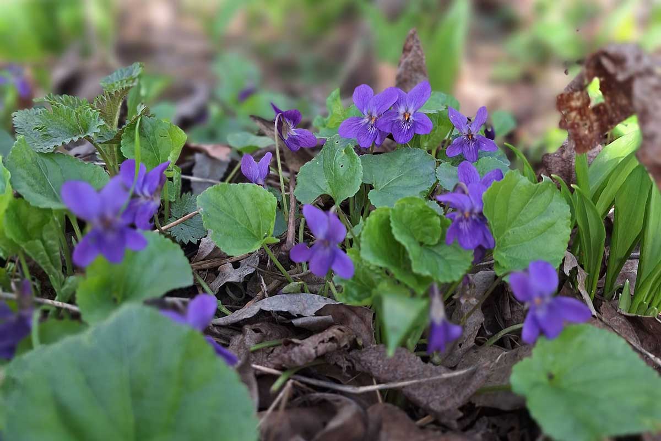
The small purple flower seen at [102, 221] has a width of 21 millimetres.
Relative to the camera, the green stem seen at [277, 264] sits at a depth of 268 millimetres.
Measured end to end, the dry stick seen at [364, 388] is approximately 64 millimetres.
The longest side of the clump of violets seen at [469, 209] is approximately 25 millimetres.
